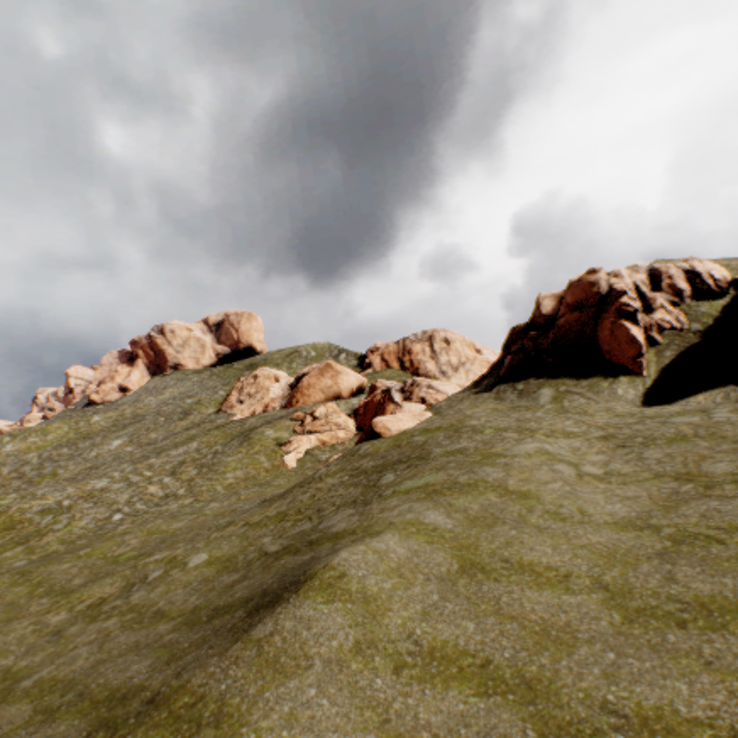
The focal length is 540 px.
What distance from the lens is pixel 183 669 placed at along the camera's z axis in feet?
28.3

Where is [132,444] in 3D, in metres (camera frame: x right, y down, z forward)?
(-28.82, 9.50, 63.59)

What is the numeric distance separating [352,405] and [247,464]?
721 inches

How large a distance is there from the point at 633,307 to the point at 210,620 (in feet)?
73.7

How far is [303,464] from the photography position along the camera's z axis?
41.9 metres

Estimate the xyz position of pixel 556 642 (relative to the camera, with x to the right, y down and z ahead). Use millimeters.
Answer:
(2842, 4206, 7974)

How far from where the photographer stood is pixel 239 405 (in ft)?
232

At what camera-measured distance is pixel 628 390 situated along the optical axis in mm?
23627

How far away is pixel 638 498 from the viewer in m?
13.5

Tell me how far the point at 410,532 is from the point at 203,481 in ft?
102

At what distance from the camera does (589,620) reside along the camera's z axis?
8.47 metres

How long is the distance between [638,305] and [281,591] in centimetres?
2228

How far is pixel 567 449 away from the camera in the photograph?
58.6 ft

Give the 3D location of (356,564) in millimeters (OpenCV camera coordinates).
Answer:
(-257, 3900, 10253)

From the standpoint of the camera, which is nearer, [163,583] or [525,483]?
[525,483]

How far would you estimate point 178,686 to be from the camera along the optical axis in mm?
7890

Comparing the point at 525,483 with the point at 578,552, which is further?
the point at 525,483

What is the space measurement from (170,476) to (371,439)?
79.4ft

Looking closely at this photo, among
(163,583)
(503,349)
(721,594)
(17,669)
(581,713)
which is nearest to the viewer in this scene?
(581,713)

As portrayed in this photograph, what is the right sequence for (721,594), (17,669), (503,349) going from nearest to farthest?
(721,594), (17,669), (503,349)

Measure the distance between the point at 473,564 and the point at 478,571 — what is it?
9.8 inches

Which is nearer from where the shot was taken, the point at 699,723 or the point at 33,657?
the point at 699,723

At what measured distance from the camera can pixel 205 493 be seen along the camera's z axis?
36.7 meters
